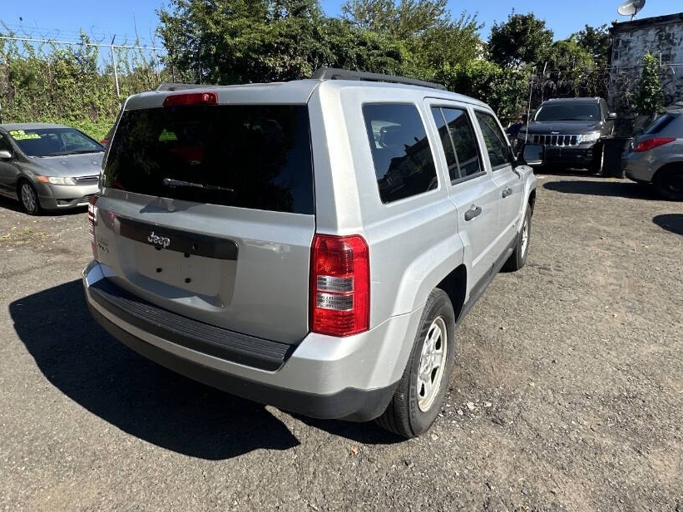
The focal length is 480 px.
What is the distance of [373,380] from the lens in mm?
2173

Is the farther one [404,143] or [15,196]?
[15,196]

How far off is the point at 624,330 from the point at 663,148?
617cm

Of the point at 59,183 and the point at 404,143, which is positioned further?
the point at 59,183

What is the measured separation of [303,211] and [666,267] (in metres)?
4.99

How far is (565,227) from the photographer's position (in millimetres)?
7096

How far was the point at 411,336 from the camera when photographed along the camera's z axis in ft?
7.66

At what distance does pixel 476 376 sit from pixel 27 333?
3337mm

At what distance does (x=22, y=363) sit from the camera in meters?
3.26

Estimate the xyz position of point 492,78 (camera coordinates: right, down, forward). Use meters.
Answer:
(5.39, -6.48, 17.33)

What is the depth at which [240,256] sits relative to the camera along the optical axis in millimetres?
2068

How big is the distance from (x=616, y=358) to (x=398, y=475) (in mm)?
1997

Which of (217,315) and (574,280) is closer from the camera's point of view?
(217,315)

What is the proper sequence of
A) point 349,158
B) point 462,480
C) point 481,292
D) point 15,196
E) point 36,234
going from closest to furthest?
point 349,158
point 462,480
point 481,292
point 36,234
point 15,196

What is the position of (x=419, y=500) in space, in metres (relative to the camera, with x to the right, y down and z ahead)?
(0.34, 1.10, 2.33)

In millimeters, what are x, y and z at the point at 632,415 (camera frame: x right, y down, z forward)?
(1645, 888, 2975)

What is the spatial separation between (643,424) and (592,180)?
964 centimetres

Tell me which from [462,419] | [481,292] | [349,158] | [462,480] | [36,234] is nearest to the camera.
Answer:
[349,158]

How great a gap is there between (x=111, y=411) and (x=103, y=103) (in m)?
13.4

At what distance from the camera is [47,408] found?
2830 mm

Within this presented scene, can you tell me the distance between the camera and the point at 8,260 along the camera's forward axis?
5.24 metres

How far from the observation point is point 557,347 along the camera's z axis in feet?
12.2

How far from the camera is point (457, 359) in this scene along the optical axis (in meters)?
3.50
